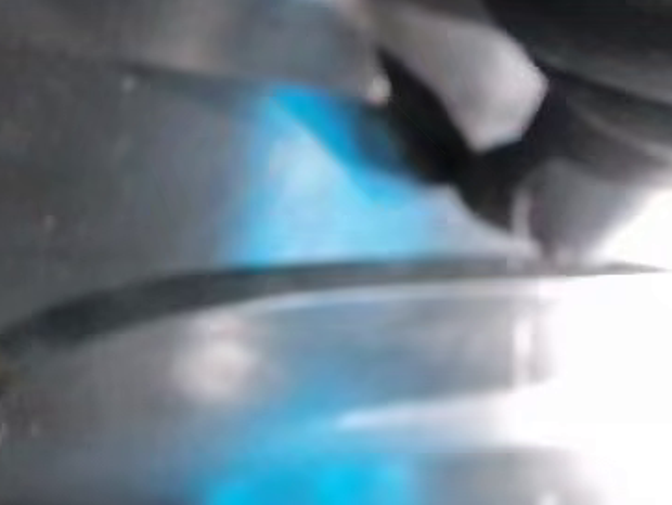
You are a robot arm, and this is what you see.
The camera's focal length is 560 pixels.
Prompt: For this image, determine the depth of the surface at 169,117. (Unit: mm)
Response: Approximately 88 millimeters.

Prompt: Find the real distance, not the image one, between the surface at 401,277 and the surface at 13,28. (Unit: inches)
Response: Best guess: 3.1 inches.

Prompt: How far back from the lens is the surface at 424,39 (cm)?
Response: Looks like 9.8 centimeters.

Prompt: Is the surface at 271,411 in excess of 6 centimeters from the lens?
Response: Yes

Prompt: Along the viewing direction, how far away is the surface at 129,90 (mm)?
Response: It's roughly 84 millimeters from the lens.

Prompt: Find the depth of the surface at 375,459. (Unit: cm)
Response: Approximately 11.4 centimeters.

